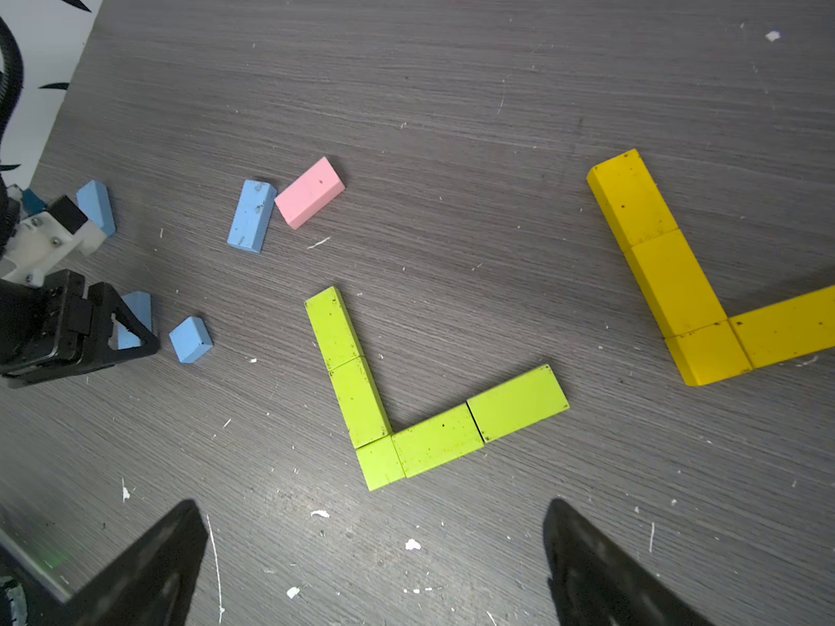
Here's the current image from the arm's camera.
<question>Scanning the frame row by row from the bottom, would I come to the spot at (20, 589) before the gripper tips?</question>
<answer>Yes</answer>
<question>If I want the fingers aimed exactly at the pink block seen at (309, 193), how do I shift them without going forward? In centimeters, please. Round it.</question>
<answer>Left: 7 cm, up: 4 cm</answer>
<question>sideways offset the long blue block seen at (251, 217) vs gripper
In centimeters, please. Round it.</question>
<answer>Left: 12 cm</answer>
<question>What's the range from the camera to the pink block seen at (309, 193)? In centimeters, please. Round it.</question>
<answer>31 cm</answer>
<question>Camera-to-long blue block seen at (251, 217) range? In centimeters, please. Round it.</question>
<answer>33 cm</answer>
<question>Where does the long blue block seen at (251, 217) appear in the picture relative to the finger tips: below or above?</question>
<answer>Above</answer>
